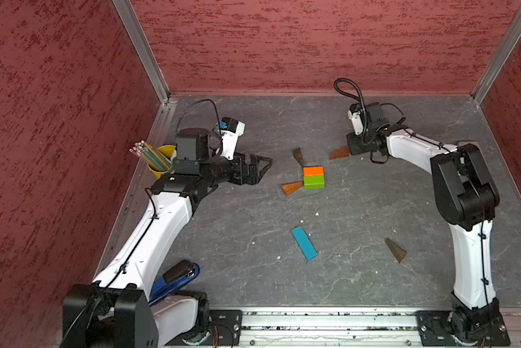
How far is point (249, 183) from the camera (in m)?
0.73
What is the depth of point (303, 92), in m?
1.26
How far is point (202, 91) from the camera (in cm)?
126.8
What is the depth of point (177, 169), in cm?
64.0
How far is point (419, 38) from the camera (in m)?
1.07
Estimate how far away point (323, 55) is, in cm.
111.4
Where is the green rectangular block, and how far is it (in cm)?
(309, 182), 96.8 cm
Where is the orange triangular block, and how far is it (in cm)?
(288, 189), 96.0 cm
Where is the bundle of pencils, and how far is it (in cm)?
(154, 156), 89.1 cm
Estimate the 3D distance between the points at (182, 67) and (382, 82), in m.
0.73
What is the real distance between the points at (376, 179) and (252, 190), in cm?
38.1
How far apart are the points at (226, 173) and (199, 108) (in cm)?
54.6
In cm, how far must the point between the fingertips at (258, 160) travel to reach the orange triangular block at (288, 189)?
18.0
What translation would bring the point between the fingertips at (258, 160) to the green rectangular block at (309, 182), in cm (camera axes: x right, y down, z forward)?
13.1, 7.9, 14.3
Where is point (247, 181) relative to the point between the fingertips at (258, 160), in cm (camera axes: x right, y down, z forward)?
-1.0, 3.9, -8.7
